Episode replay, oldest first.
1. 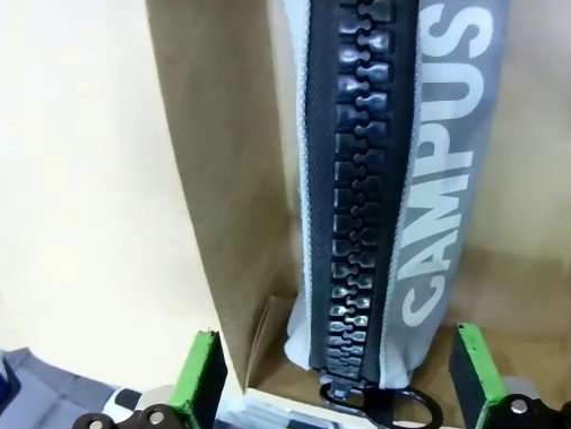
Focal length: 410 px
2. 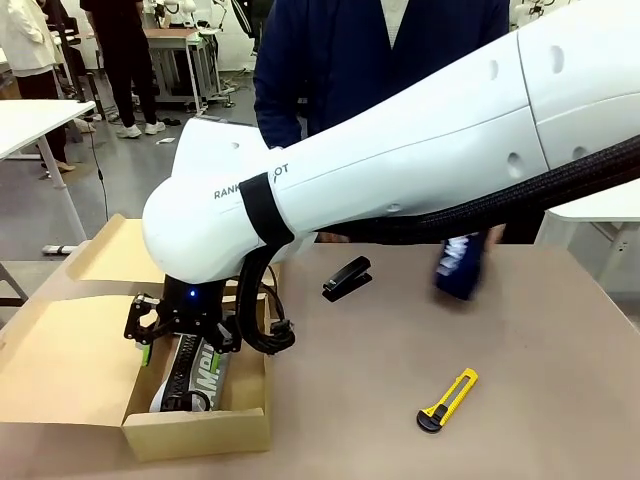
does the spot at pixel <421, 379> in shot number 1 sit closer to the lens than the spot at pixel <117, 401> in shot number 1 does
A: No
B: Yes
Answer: B
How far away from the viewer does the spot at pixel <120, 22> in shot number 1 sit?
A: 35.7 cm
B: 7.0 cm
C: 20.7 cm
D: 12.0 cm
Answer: D
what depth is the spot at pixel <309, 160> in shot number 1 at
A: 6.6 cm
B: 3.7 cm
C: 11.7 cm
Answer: C
